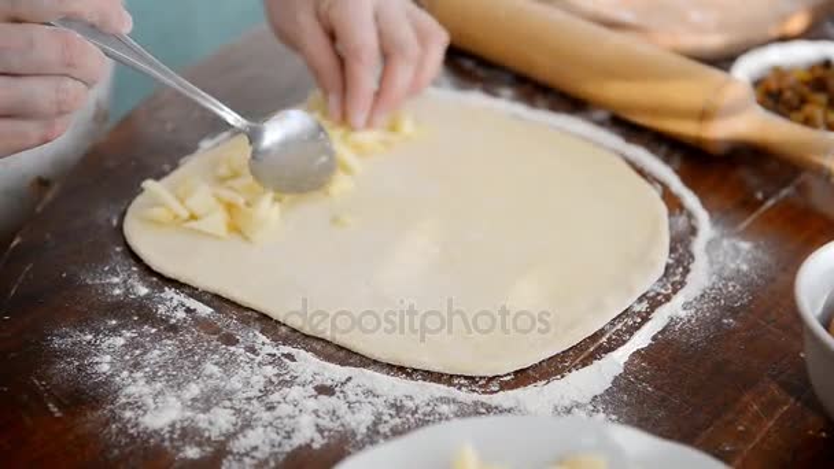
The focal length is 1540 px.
From the rolled dough sheet at x=441, y=243 to the spoon handle at x=151, y=67 it is six inches.
The scene depth at the shredded apple pile is thirty-one inches.
The scene depth at the metal spoon at x=270, y=140 is thirty-one inches.
